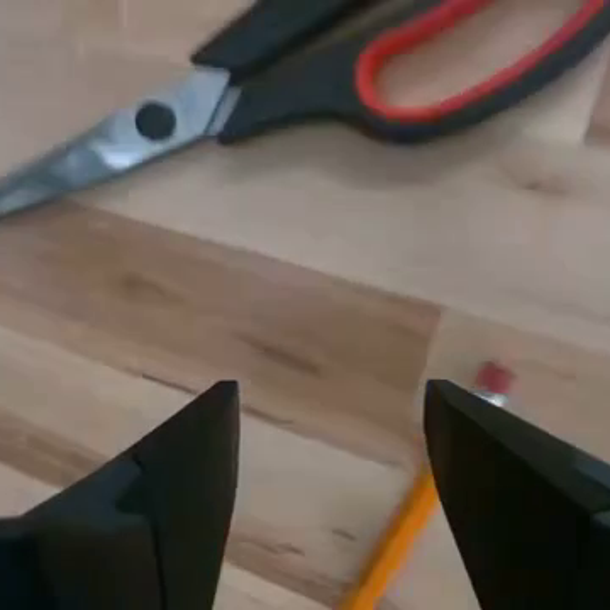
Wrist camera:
Question: What's the sideways direction that gets the gripper in line with the small red eraser at (493, 380)?
Answer: Right.

Question: Should the small red eraser at (493, 380) go down or up in the frame in order to reach the scissors at (256, 87)?
Answer: Up.

Question: Horizontally speaking, would a leftward step take the gripper toward the scissors at (256, 87)? Write 1 for yes and 0 for no.
Answer: 1

Question: Does forward motion of 36 mm put the gripper's fingertips on the near side of the point level with the scissors at (256, 87)? Write 1 for yes and 0 for no.
Answer: 1

Question: Quick check: if the gripper pushes 40 mm straight ahead, do the fingertips stop short of the small red eraser at (493, 380)? Write 1 for yes and 0 for no.
Answer: 0

